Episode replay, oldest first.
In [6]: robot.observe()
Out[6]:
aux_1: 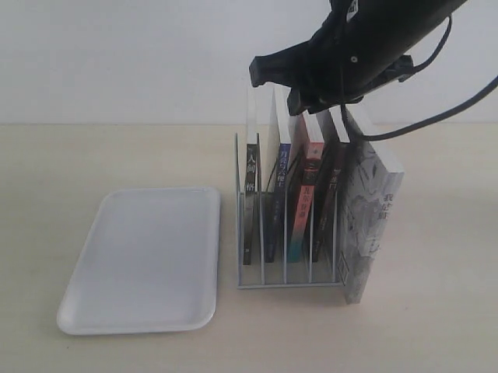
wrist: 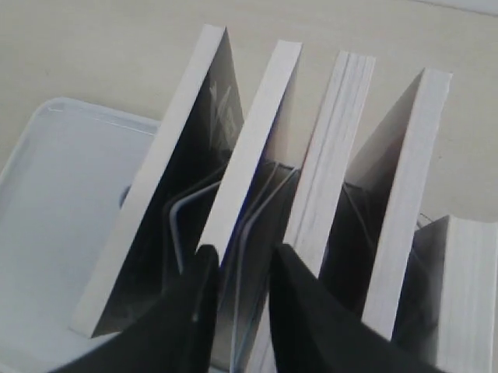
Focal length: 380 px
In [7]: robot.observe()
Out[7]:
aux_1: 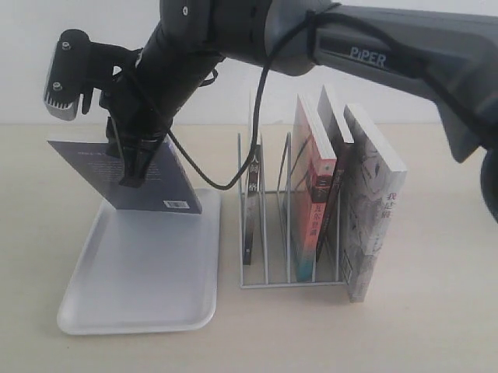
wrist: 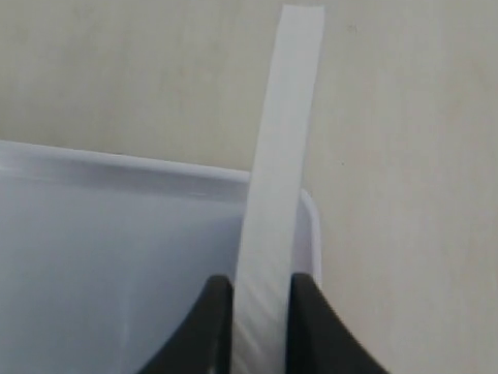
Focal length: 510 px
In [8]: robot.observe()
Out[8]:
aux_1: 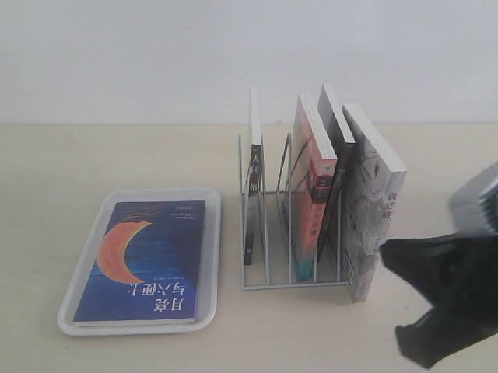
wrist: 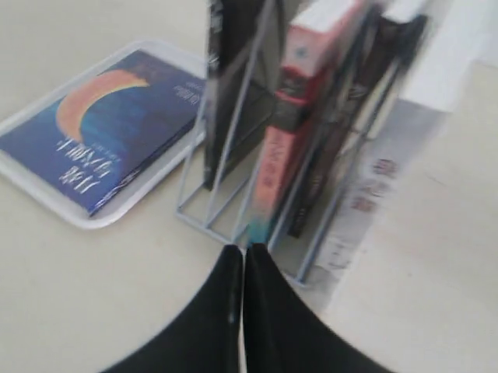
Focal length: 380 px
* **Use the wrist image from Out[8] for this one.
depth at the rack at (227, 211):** 36.6 centimetres
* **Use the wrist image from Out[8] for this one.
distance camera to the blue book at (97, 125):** 42.6 centimetres
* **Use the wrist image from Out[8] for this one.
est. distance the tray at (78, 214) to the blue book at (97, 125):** 11.6 centimetres
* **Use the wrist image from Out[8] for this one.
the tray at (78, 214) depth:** 35.3 centimetres
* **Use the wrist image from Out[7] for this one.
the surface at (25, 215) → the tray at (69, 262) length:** 3.3 centimetres
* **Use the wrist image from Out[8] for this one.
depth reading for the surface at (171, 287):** 31.6 centimetres
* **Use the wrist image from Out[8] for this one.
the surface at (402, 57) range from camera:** 19.9 centimetres
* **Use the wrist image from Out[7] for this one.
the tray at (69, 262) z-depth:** 27.4 centimetres
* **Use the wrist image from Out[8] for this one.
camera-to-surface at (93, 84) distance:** 47.0 centimetres
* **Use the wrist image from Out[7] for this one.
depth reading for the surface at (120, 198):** 29.1 centimetres
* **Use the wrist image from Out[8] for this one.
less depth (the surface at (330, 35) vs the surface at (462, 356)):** the surface at (330, 35)
